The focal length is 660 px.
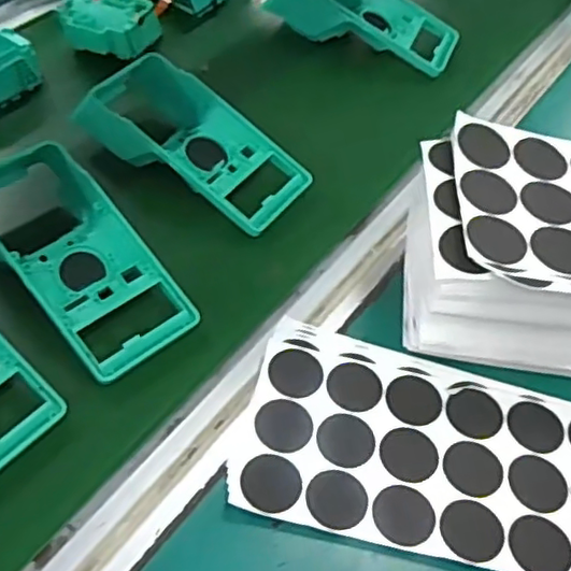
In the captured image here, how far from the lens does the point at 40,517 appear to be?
35.5 centimetres

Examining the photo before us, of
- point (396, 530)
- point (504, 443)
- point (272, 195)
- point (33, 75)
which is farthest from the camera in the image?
point (33, 75)

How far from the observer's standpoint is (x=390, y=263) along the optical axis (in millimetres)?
492

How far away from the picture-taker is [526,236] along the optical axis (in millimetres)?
379

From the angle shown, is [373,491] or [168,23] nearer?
[373,491]

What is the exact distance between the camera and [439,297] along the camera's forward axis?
0.380 m

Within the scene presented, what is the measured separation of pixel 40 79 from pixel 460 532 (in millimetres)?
510

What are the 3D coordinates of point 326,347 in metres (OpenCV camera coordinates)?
(0.026, 0.042, 0.431)

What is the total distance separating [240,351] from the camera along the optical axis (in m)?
0.430

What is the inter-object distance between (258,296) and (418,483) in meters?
0.168

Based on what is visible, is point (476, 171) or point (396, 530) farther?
point (476, 171)

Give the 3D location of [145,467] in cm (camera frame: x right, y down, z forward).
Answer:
(-8.1, 10.6, 37.3)

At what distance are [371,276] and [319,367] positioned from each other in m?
0.098

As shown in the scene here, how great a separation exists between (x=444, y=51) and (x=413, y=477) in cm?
46.4

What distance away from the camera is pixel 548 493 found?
380 mm

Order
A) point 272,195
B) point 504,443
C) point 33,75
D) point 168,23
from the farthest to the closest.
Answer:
point 168,23
point 33,75
point 272,195
point 504,443

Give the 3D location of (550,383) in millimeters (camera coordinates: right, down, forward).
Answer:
(169, 64, 430)

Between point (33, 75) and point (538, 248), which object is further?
point (33, 75)

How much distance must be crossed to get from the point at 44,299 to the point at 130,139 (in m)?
0.158

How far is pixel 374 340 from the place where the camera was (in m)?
0.448

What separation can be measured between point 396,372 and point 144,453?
0.543 ft

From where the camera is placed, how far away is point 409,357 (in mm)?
434

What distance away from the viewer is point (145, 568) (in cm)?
33.2
